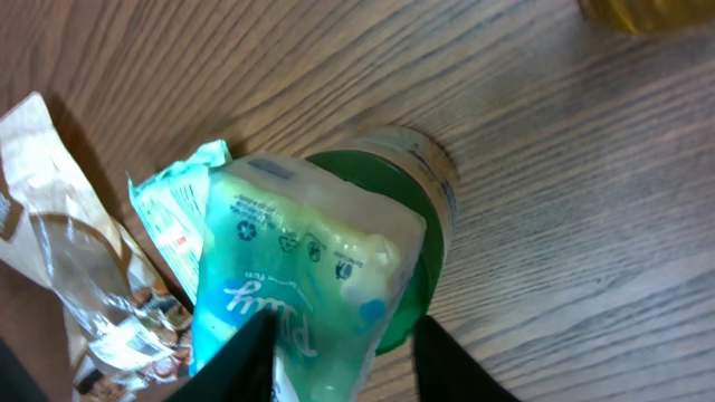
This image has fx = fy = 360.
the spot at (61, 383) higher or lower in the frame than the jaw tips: lower
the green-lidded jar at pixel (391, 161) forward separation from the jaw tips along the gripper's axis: 3.6 cm
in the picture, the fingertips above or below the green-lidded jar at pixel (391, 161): below
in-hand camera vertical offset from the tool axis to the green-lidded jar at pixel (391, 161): 3.5 cm up
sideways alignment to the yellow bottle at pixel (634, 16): 8.4 cm to the right
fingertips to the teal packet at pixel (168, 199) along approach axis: 11.2 cm
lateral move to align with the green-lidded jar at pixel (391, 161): 1.2 cm to the right
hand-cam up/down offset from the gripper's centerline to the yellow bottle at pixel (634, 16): 7.6 cm up
